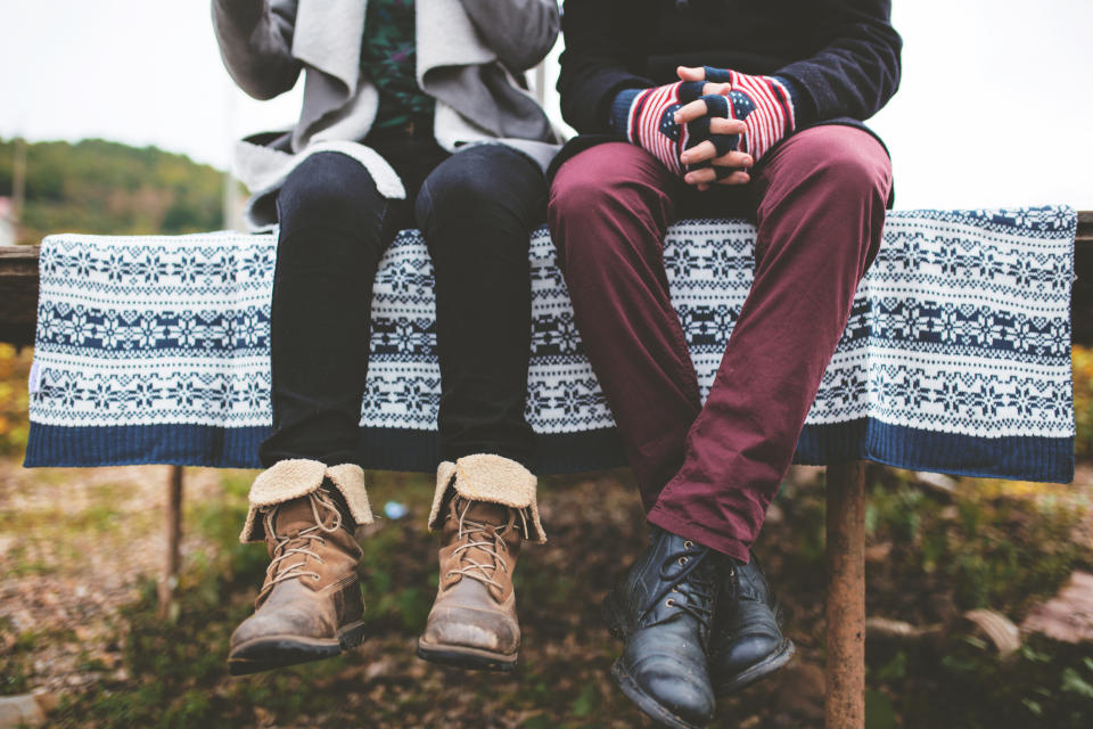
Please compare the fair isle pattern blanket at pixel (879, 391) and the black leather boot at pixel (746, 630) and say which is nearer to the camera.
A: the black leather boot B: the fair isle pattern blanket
A

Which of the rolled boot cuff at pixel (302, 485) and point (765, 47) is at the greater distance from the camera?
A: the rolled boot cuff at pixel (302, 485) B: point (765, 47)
B

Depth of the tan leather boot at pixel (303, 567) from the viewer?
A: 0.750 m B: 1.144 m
A

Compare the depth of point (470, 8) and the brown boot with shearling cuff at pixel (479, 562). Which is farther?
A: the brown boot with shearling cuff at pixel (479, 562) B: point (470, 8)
B

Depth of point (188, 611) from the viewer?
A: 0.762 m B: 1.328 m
B

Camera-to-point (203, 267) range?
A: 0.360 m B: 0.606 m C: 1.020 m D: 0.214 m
C

